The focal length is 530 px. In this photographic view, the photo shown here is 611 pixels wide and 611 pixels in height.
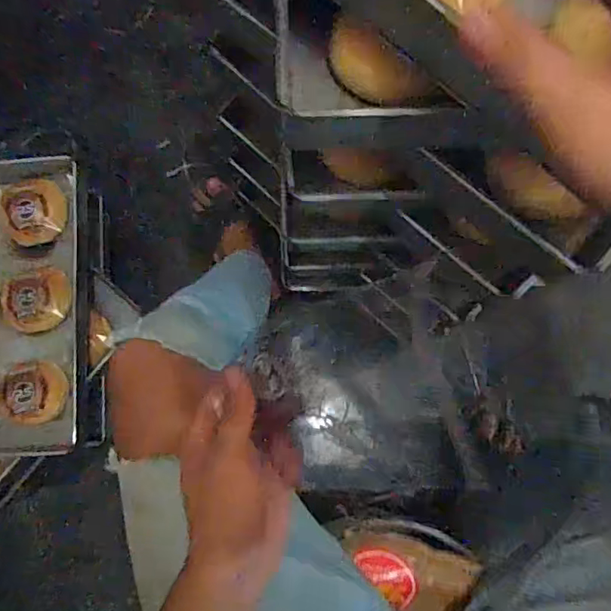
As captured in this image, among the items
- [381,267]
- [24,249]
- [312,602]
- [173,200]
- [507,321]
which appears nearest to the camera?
[312,602]

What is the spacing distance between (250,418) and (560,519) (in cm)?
34.5

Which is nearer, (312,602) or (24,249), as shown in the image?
(312,602)

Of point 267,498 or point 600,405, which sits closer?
point 267,498

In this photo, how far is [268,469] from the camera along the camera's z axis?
33.9cm

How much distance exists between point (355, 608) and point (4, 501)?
1.998 feet

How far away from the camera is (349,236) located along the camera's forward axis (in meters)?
0.677

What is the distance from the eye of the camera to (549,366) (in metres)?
0.577

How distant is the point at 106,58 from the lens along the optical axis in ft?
3.376

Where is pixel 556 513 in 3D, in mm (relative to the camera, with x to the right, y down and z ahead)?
(228, 195, 517)

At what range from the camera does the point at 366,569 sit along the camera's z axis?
54.5cm

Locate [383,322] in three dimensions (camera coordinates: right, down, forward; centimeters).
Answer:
(9.1, 2.3, 67.6)

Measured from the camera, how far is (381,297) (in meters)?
0.679

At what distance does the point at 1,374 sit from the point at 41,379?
0.064 metres

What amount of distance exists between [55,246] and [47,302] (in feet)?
0.310

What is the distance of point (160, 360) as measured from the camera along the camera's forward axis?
43.3cm

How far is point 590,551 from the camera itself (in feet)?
1.591

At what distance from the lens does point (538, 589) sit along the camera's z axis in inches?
19.12

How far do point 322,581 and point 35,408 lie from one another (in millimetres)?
473

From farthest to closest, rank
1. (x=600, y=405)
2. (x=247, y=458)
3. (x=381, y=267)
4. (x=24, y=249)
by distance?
(x=24, y=249) → (x=381, y=267) → (x=600, y=405) → (x=247, y=458)

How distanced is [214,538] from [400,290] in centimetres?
42.1

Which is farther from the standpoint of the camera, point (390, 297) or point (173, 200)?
point (173, 200)

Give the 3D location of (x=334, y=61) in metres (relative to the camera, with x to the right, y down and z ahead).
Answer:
(0.018, -0.183, 0.414)
